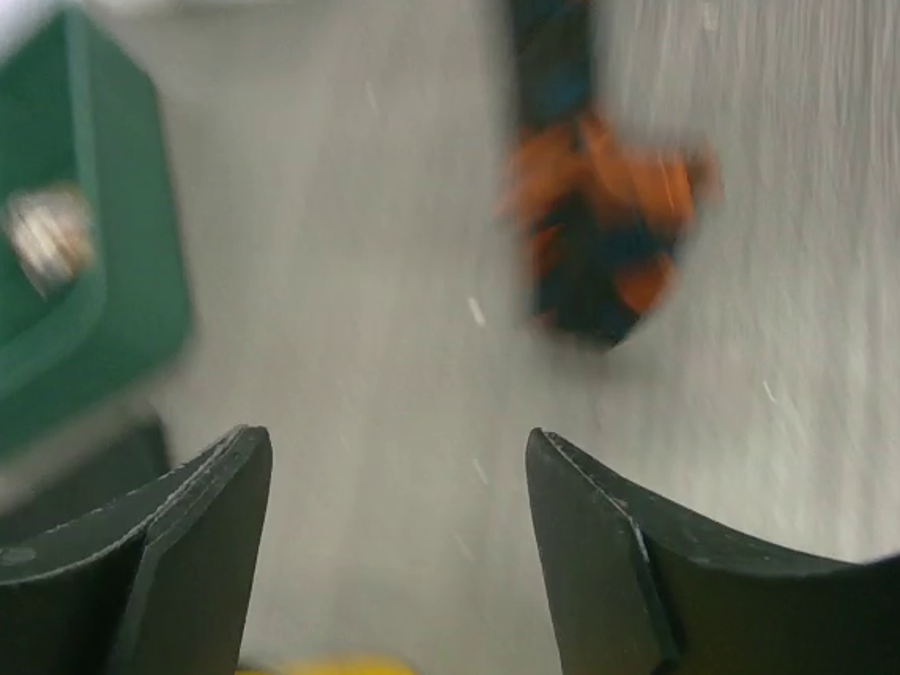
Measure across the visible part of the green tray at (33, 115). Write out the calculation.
Real size ≈ 28.9 cm
Edge pixels: (48, 22), (48, 431)
Apparent size = 431 - 22 = 409 px
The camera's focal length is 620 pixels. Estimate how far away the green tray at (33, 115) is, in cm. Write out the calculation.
Depth = focal length · real size / apparent size = 620 · 28.9 / 409 = 43.8 cm
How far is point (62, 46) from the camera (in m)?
0.43
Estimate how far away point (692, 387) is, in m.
0.25
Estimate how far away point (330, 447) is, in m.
0.32
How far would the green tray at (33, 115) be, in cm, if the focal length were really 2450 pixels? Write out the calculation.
Depth = focal length · real size / apparent size = 2450 · 28.9 / 409 = 173.1 cm
